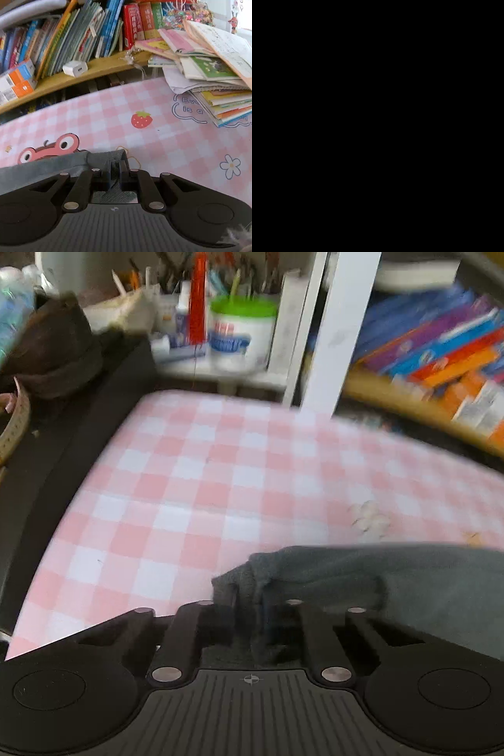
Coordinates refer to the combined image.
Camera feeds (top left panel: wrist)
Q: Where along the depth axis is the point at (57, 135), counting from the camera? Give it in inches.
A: 10.0 inches
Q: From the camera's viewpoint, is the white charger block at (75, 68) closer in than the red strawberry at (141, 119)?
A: no
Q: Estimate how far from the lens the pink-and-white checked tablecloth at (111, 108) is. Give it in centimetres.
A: 28.3 centimetres
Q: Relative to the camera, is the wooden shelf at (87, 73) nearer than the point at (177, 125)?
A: no
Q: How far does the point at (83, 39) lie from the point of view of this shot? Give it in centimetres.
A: 30.9 centimetres
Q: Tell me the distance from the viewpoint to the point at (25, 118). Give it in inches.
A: 12.1 inches
